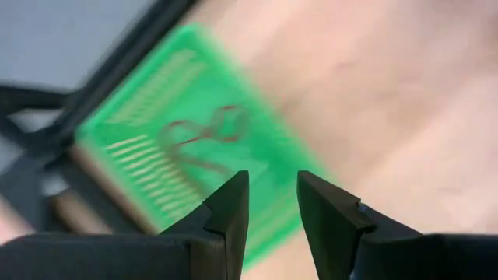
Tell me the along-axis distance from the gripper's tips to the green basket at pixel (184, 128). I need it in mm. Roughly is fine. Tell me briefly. 118 millimetres from the fingertips.
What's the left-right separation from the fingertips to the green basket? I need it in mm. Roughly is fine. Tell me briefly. I'd say 70 millimetres left.
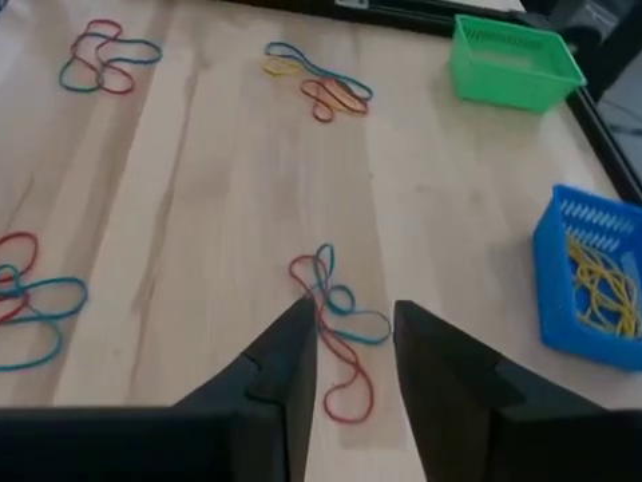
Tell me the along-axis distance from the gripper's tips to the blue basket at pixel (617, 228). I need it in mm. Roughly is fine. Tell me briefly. 297 millimetres from the fingertips.
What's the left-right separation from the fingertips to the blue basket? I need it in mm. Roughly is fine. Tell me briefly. I'd say 280 millimetres right.
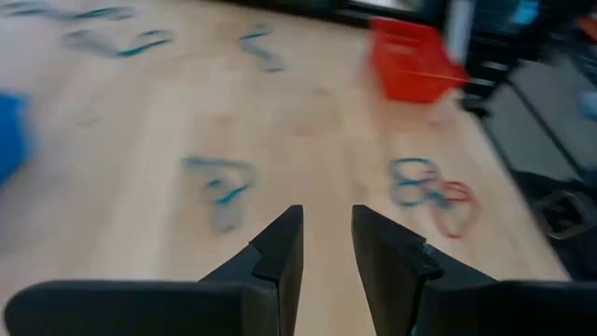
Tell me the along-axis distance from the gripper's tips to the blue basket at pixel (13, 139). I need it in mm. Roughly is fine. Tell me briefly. 147 millimetres from the fingertips.
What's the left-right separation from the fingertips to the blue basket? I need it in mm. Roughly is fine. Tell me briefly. I'd say 251 millimetres left.
